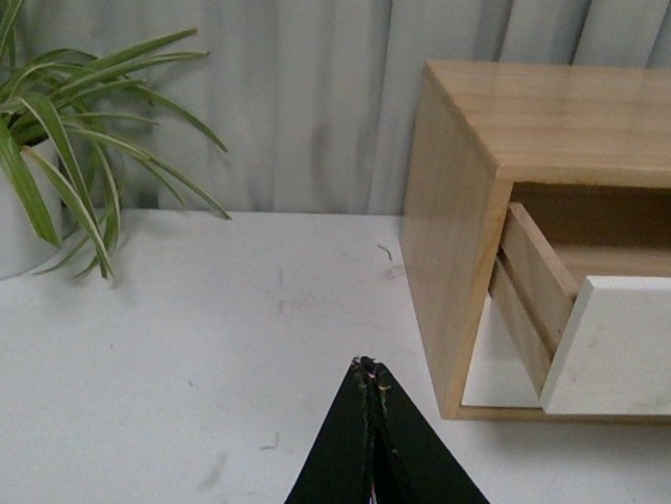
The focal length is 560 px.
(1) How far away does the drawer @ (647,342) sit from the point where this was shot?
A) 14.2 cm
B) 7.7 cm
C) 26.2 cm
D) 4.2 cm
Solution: C)
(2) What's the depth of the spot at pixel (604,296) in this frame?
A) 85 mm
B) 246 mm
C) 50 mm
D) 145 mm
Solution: B)
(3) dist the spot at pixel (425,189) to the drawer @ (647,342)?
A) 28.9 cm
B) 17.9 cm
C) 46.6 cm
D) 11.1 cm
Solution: A)
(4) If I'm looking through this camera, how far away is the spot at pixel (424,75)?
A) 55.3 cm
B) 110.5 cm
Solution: A)
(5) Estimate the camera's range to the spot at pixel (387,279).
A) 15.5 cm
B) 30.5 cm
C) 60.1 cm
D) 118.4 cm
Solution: C)
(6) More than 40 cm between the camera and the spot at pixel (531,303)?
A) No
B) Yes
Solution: A)
